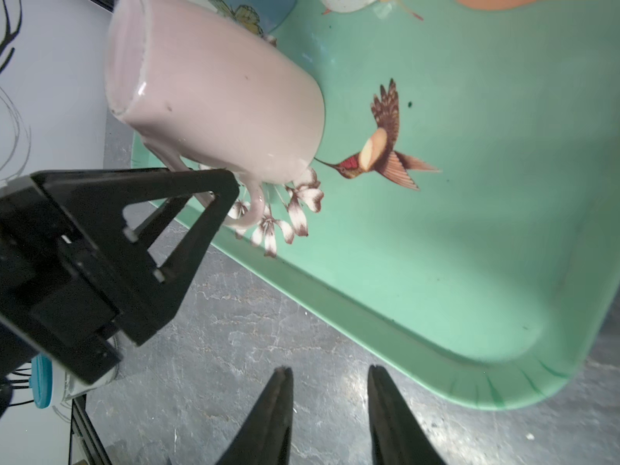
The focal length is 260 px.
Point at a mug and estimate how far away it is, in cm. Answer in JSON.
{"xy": [217, 102], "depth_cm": 13.4}
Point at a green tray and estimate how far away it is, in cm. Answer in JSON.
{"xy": [468, 273], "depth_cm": 13.1}
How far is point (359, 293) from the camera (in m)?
0.166
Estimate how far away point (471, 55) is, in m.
0.130
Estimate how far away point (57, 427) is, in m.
0.536
